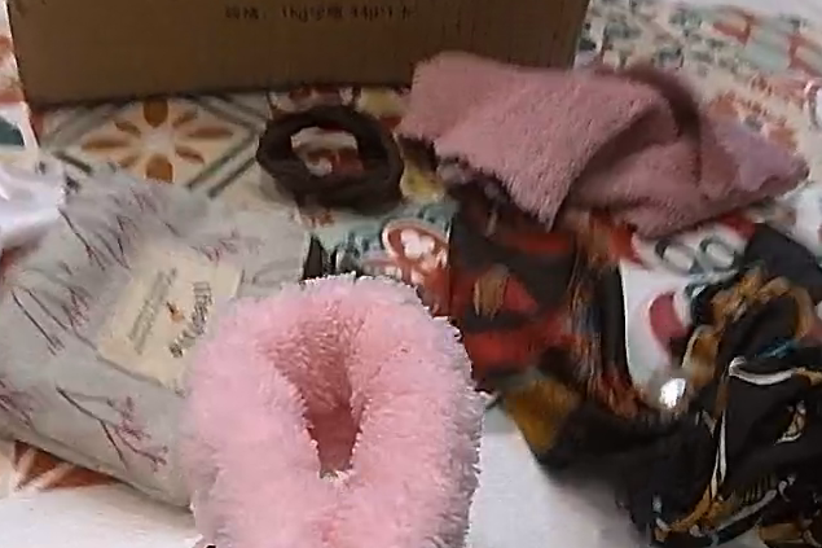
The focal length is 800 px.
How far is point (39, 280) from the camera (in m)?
0.194
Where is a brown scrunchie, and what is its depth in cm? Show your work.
Location: (329, 156)
Opposite edges: (258, 144), (402, 166)
Size in the image = sqrt((402 - 258)**2 + (166 - 144)**2) = 146 px
Real size ~ 5.1 cm
Distance from the camera = focal length * real size / size in the image = 800 * 5.1 / 146 = 27.9 cm
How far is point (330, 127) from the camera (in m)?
0.274
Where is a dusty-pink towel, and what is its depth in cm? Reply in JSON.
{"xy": [588, 136], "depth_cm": 24.9}
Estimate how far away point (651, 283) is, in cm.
25.1
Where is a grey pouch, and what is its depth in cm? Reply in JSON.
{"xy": [135, 331], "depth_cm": 20.1}
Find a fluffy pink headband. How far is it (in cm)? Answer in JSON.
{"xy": [335, 512], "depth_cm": 10.4}
